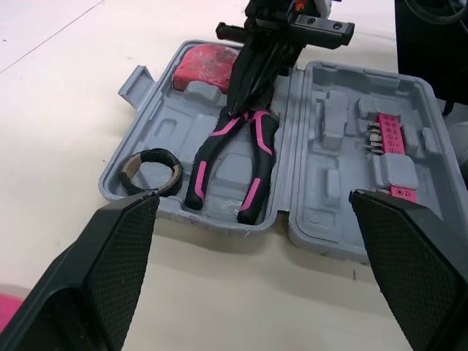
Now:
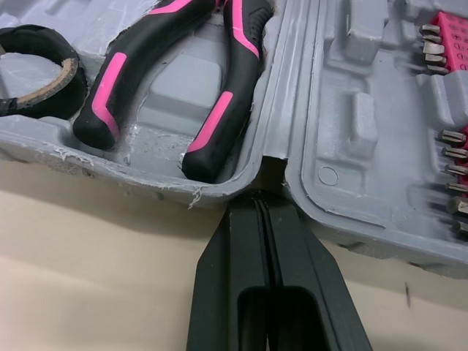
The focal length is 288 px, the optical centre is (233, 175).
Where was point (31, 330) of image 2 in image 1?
[156, 291]
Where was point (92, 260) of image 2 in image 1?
[182, 259]
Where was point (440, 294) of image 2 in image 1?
[369, 284]
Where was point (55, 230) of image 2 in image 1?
[163, 243]
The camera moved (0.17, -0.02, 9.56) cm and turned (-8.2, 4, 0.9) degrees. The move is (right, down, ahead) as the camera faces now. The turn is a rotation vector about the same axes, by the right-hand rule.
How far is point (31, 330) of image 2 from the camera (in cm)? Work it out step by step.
Match in image 1: (156, 291)
Lens distortion: small
Without the rotation = (156, 291) rotated by (8.2, -4, -0.9) degrees = (140, 249)
Disparity in x = 140 - 31 = 109 px
Pixels from centre = 140 - 233 = -93 px
Depth = (focal length * move right - pixels from centre * move ahead) / disparity = (288 * 0.17 - (-93) * 9.56) / 109 = (48.96 - (-889.08)) / 109 = 938.04 / 109 = 8.6 cm
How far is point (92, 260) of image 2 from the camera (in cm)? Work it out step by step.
Match in image 1: (182, 259)
Lens distortion: small
Without the rotation = (182, 259) rotated by (8.2, -4, -0.9) degrees = (164, 218)
Disparity in x = 164 - 92 = 72 px
Pixels from centre = 164 - 233 = -69 px
Depth = (focal length * move right - pixels from centre * move ahead) / disparity = (288 * 0.17 - (-69) * 9.56) / 72 = (48.96 - (-659.64)) / 72 = 708.6 / 72 = 9.8 cm
